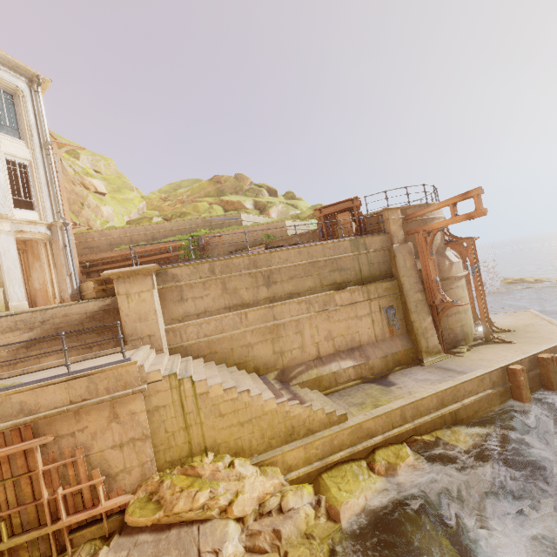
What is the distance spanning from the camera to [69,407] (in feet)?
20.7

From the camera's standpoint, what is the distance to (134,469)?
6.74 metres

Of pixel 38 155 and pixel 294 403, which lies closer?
pixel 294 403

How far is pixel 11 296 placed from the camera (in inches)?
496

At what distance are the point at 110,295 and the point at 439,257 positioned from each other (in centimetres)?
1675

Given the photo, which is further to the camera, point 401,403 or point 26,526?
point 401,403

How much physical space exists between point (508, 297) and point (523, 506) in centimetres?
3097

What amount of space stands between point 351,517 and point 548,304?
31.7m

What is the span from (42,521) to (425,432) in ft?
34.5

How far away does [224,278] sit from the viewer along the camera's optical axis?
34.6ft

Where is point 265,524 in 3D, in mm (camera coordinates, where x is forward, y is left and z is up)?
(6676, 302, -5893)

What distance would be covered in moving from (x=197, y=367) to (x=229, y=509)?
3664 mm

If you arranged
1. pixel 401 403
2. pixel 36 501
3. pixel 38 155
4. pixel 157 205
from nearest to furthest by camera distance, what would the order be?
1. pixel 36 501
2. pixel 401 403
3. pixel 38 155
4. pixel 157 205

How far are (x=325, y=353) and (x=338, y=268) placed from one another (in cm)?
362

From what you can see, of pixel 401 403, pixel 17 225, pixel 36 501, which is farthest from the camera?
pixel 17 225

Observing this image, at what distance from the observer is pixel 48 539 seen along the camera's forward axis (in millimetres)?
6145

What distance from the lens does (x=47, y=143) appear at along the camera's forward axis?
15336 millimetres

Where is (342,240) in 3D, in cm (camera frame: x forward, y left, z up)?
(1213, -279, 165)

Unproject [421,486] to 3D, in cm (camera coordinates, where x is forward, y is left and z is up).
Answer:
(811, -417, -607)

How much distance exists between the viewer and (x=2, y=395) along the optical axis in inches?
238

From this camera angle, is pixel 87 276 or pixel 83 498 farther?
pixel 87 276

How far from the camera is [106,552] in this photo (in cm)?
593

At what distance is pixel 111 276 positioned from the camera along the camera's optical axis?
28.7 ft
